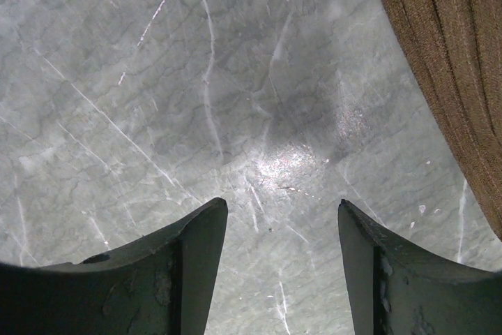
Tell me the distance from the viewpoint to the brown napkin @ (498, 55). 14.3 cm
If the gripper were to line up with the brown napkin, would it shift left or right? right
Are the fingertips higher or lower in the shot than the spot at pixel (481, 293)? higher
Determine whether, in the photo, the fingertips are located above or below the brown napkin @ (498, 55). below
